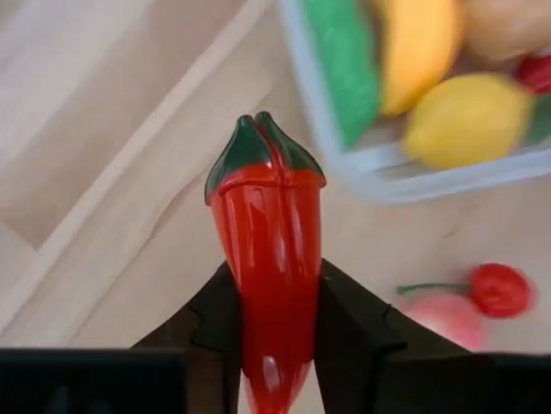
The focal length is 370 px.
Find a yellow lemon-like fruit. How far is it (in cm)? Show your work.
Location: (470, 116)
Edges: (460, 76), (476, 163)
Apparent size = sqrt((476 - 460)^2 + (163 - 76)^2) = 88 px
True size ≈ 3.9 cm
Distance = focal length * true size / apparent size = 370 * 3.9 / 88 = 16.4 cm
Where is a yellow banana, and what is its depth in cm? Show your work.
Location: (424, 22)
Edges: (382, 58), (455, 58)
Apparent size = 455 - 382 = 73 px
True size ≈ 3.2 cm
Distance = focal length * true size / apparent size = 370 * 3.2 / 73 = 16.2 cm
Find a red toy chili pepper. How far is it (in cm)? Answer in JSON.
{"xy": [266, 179], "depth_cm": 8.3}
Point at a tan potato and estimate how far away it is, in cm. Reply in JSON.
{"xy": [513, 27], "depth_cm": 16.8}
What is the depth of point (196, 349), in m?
0.059
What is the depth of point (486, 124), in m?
0.154
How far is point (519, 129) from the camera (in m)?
0.155
